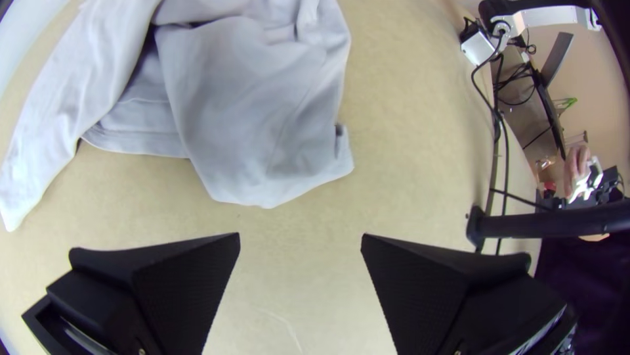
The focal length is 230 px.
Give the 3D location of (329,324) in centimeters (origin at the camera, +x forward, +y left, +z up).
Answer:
(16.5, -2.4, -12.4)

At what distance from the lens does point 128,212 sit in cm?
13.6

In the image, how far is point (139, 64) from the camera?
0.488 feet

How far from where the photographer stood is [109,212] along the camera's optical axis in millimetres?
131

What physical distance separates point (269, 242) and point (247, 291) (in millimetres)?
42

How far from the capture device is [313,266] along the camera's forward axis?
0.555 feet

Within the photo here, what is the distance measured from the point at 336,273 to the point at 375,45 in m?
0.245

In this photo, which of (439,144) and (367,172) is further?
(439,144)

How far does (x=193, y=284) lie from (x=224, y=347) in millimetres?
128

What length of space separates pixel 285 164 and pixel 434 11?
0.442 m

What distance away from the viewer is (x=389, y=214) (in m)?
0.193

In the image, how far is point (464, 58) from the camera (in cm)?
28.6

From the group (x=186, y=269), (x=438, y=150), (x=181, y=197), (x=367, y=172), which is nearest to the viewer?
(x=186, y=269)

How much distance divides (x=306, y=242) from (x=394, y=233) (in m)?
0.085

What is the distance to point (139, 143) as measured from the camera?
0.145 metres

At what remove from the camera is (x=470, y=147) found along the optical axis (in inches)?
9.59

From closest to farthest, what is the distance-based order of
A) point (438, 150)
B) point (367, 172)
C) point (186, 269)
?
1. point (186, 269)
2. point (367, 172)
3. point (438, 150)

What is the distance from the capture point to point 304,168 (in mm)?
167

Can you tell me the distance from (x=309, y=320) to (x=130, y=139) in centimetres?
20.8

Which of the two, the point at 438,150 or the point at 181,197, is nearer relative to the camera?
the point at 181,197

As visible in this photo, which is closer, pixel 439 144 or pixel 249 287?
pixel 249 287

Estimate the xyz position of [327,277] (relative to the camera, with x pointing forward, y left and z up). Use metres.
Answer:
(0.171, -0.022, -0.078)

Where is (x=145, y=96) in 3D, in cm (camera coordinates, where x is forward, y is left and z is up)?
(14.9, 13.1, 7.1)
